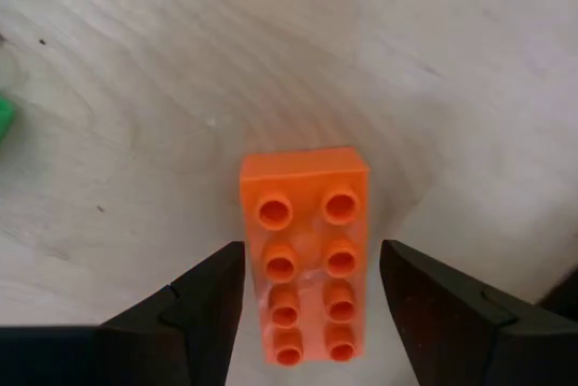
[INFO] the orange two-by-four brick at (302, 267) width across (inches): 1.3
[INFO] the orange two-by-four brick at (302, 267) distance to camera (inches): 3.9
